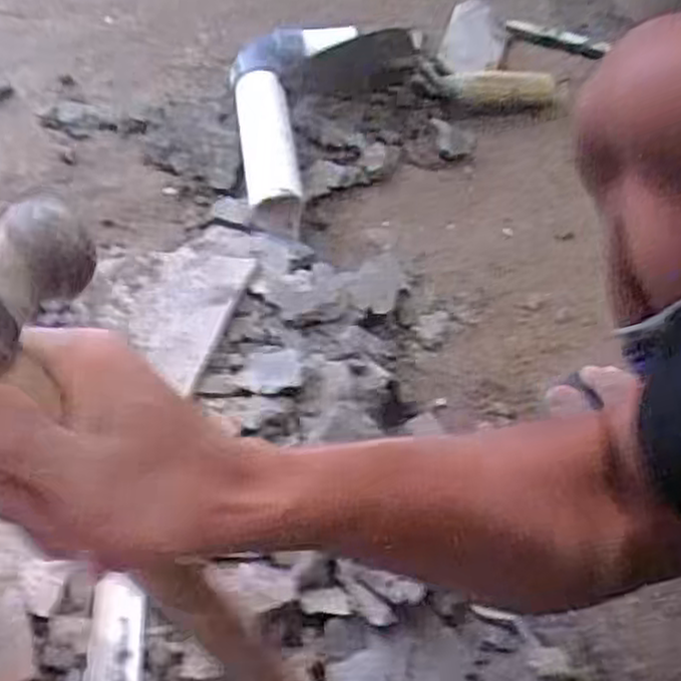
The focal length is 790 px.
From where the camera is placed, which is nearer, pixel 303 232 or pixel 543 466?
pixel 543 466

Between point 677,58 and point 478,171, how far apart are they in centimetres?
41.9

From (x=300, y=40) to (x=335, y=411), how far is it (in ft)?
1.29

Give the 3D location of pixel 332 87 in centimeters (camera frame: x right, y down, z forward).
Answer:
(-0.8, -24.8, 76.2)

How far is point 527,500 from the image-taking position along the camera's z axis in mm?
351

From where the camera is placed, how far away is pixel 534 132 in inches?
32.03

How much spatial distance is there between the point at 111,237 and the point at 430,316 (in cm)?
29.6

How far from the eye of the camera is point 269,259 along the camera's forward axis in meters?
0.67

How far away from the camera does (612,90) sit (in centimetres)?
38.4

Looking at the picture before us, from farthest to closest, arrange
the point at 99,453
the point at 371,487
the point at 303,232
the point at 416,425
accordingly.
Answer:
the point at 303,232
the point at 416,425
the point at 371,487
the point at 99,453

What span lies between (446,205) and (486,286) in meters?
0.10

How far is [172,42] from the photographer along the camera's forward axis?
2.696 ft

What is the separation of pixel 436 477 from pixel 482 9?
703 millimetres

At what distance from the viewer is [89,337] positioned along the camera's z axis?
268 mm

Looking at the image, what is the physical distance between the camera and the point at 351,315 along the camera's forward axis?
65.7cm

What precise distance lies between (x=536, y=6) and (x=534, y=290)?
0.37 meters

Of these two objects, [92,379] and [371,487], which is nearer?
[92,379]

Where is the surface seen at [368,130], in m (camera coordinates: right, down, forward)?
(0.028, -0.208, 0.774)

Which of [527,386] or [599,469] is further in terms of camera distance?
[527,386]

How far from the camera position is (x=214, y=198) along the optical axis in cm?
73.4

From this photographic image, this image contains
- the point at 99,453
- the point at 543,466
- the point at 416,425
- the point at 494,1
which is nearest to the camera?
the point at 99,453

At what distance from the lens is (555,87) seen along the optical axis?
2.733 feet

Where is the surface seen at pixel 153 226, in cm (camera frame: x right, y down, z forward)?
(-17.2, -10.5, 71.7)
